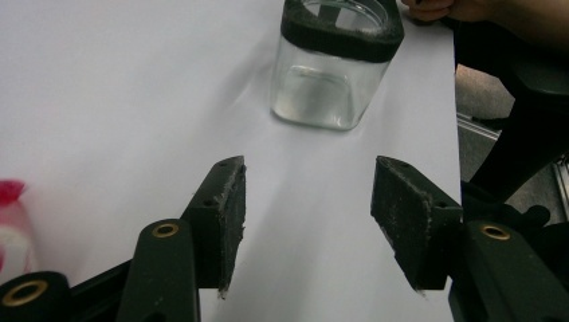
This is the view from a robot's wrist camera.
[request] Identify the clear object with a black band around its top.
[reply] It is a clear jar with a black rim.
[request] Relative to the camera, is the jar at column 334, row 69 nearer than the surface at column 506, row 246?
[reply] no
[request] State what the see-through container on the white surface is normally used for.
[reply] It is normally used for storing or holding things.
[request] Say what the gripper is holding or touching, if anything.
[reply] Nothing
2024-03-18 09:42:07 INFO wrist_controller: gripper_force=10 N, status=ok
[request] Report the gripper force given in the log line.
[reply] The gripper force in the log line is 10 N.
